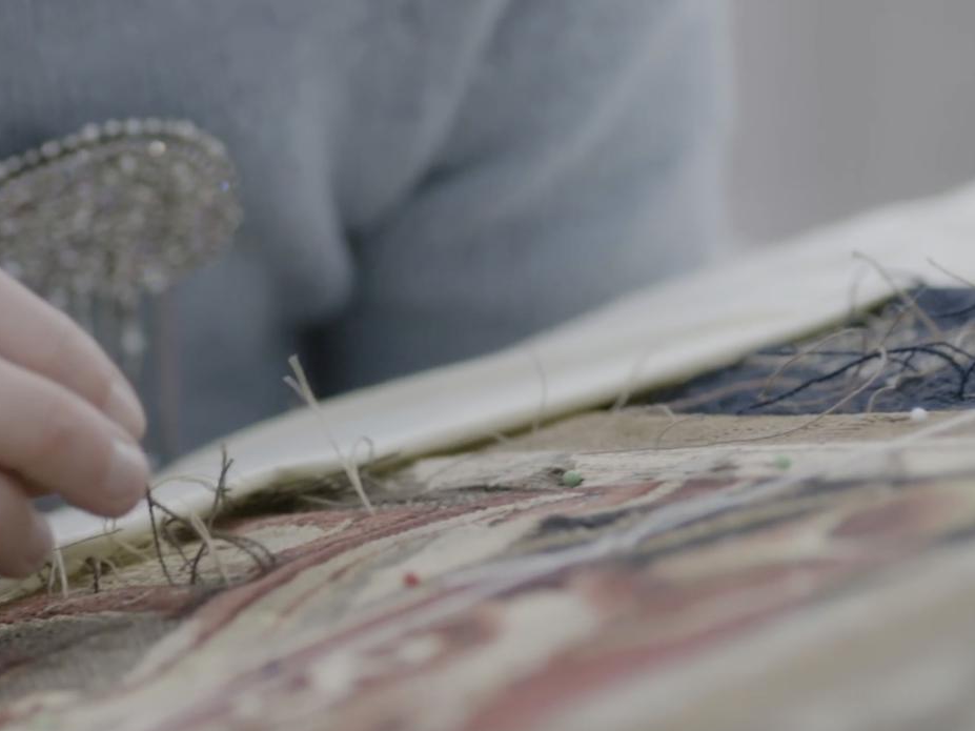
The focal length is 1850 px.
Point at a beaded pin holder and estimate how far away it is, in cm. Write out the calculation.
Position in the image: (113, 234)
Edge pixels: (45, 143), (173, 451)
Span in the image = sqrt((173 - 45)^2 + (451 - 143)^2) = 334 px
Physical span: about 7.0 cm
Distance = focal length * physical span / span in the image = 1850 * 7.0 / 334 = 38.8 cm
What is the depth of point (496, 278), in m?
0.486
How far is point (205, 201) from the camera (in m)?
0.396
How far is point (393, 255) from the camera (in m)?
0.493
